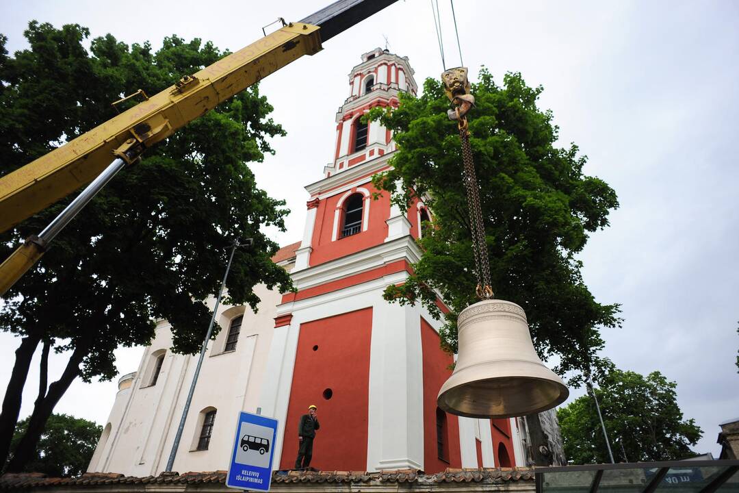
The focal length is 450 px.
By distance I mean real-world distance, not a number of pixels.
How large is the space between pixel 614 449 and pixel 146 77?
34762 mm

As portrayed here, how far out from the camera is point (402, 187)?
1088 centimetres

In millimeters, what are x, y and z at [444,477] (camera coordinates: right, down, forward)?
(1138, 3508, 6762)

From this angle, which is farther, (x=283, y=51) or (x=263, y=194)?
(x=263, y=194)

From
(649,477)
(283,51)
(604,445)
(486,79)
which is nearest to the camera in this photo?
(649,477)

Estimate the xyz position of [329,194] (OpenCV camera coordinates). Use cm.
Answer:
(-174, -225, 1938)

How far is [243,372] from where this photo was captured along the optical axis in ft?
56.0

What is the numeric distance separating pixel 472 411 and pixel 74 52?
1046cm

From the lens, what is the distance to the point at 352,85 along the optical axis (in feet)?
83.0

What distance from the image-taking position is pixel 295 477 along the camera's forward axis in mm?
7820

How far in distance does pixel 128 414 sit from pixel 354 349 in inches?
480

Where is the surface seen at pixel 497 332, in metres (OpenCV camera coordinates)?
(1.11, 0.75, 3.88)

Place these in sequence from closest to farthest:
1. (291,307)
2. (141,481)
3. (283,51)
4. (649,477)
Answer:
(649,477) < (283,51) < (141,481) < (291,307)

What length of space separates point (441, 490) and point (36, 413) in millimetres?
8843

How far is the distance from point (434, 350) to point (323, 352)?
3.59 meters

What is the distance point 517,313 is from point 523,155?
20.6 feet

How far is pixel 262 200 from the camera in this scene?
470 inches

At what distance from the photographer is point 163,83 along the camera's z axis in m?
9.94

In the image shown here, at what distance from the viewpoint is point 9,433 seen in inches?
348

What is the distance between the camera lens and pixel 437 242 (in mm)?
10359

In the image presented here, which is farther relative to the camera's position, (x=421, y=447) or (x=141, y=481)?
(x=421, y=447)

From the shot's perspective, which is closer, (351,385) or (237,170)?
(237,170)

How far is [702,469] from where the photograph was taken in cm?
312
